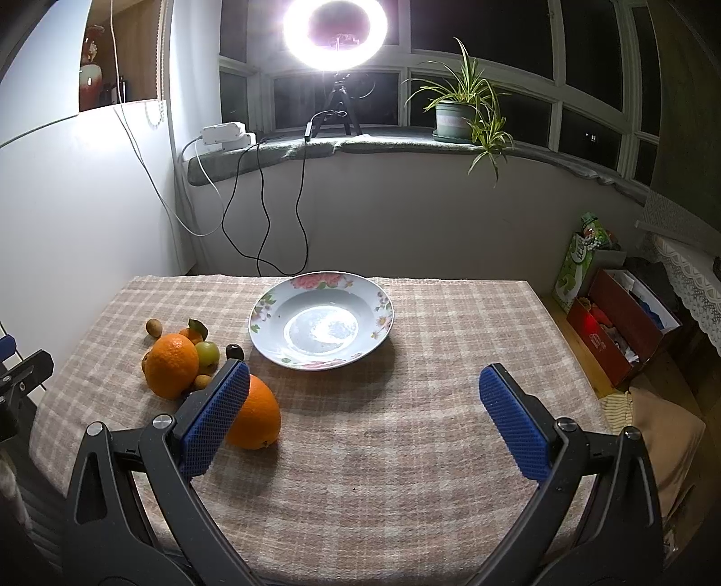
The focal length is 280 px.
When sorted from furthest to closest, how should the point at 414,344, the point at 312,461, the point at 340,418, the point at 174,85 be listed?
the point at 174,85
the point at 414,344
the point at 340,418
the point at 312,461

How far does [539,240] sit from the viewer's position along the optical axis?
69.9cm

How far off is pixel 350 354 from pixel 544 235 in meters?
0.718

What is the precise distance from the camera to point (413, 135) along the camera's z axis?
0.741m

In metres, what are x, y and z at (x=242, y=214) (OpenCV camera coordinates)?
(-0.317, -0.185, 0.666)

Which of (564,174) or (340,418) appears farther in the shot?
(564,174)

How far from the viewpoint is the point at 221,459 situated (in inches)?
7.75

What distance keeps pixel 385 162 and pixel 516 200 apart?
36.4cm

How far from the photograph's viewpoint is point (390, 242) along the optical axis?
2.373 feet

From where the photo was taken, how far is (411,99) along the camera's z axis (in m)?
1.115

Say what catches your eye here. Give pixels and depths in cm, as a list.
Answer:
- empty plate [271, 302]: 35.7 cm

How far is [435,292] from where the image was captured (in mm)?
418

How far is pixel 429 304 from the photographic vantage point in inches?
15.48

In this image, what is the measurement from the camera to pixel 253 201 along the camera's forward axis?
64.6 centimetres

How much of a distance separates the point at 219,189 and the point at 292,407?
0.609 metres

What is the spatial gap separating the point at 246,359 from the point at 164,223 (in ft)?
1.781

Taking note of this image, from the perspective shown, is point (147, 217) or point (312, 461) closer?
point (312, 461)

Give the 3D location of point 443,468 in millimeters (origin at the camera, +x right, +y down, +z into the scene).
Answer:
(70, 160, 197)
